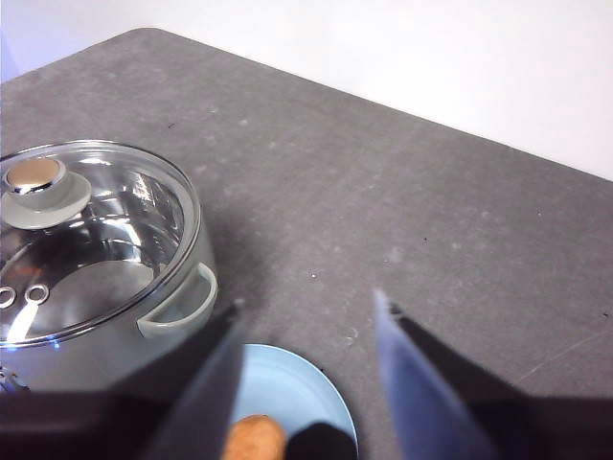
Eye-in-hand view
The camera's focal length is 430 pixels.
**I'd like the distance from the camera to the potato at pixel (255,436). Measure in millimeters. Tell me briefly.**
From the lens, the potato at pixel (255,436) is about 342 mm away.

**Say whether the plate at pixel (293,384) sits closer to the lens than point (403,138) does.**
yes

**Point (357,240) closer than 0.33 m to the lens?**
no

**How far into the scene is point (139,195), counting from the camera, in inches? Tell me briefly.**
The z-distance from the camera to point (139,195) is 18 in.

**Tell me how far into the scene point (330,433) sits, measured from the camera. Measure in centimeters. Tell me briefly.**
The estimated depth of point (330,433) from the camera is 40 cm.

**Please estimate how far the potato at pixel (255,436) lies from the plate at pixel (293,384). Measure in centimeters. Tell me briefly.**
Between the potato at pixel (255,436) and the plate at pixel (293,384), the distance is 9 cm.

